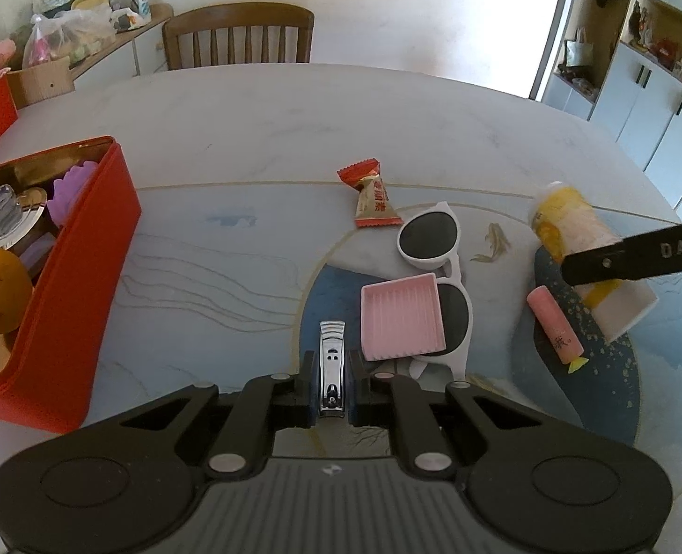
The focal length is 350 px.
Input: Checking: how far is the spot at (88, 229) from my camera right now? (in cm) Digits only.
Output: 15.7
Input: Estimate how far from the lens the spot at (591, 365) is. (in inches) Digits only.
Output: 7.3
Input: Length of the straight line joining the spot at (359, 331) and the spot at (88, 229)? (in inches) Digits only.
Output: 6.4
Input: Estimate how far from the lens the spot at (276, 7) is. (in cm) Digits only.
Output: 76.4
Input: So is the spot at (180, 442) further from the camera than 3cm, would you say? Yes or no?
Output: Yes.
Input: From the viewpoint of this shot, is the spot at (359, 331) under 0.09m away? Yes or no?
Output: No.
